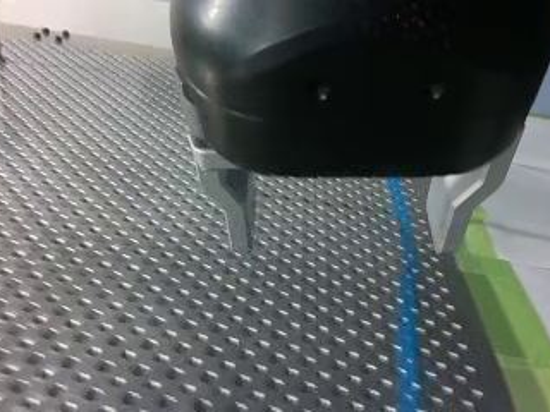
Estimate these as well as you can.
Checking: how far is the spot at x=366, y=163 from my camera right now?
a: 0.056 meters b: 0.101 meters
b: 0.101 meters
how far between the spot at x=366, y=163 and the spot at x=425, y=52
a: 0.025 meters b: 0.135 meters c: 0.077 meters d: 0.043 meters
a: 0.025 meters
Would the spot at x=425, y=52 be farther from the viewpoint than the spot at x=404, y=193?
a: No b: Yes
a: No
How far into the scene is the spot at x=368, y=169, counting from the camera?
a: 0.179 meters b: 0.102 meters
b: 0.102 meters
